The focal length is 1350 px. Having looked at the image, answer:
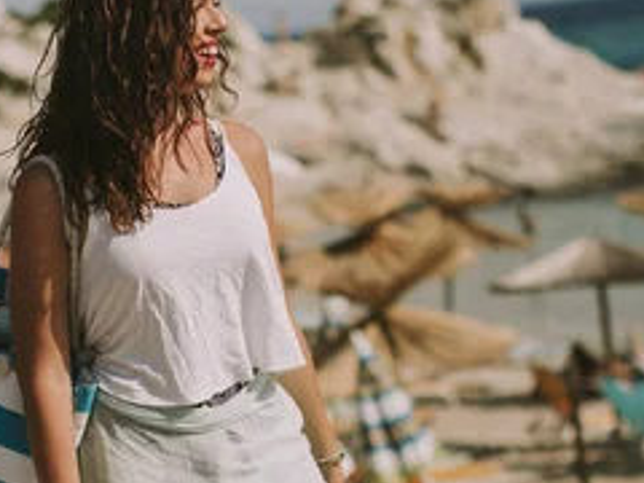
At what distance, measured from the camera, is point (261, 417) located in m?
2.06

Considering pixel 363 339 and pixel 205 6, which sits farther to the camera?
pixel 363 339

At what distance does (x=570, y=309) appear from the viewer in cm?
2230

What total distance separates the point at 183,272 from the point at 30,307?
23 cm

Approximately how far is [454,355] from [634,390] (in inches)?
133

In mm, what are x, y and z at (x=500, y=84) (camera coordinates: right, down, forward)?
(7146, -6328, 55688)

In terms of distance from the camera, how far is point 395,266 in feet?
28.5

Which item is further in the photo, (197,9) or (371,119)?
(371,119)

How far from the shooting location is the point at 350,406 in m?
12.5

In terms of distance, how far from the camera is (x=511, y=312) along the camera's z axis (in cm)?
2236

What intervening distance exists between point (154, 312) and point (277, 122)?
47730mm

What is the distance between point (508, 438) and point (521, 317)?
28.8ft

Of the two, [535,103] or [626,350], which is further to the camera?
[535,103]

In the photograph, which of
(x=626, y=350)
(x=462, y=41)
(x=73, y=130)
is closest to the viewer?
(x=73, y=130)

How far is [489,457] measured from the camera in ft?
41.2

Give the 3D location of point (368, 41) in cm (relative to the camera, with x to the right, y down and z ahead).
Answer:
(189, -823, 5630)

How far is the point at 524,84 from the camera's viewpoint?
56.4 metres

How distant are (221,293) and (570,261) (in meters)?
8.92

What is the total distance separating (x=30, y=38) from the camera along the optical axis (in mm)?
57975

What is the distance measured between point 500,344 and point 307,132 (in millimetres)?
40657

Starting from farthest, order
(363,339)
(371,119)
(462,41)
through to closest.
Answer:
1. (462,41)
2. (371,119)
3. (363,339)

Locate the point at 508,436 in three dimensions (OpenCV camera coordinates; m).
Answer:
(1.82, 1.92, 13.42)

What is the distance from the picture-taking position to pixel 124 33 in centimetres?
193
